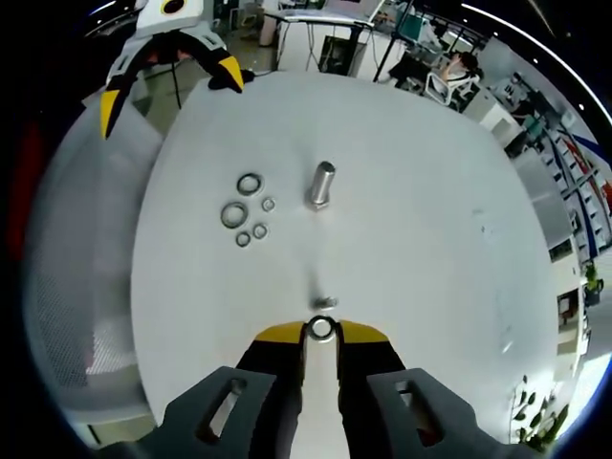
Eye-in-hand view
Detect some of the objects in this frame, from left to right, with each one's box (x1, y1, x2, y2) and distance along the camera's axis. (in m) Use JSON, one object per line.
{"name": "white desk", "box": [131, 73, 557, 458], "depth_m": 0.278}
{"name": "large silver bolt", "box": [306, 162, 336, 210], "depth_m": 0.234}
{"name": "white office chair", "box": [425, 72, 479, 106], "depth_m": 1.406}

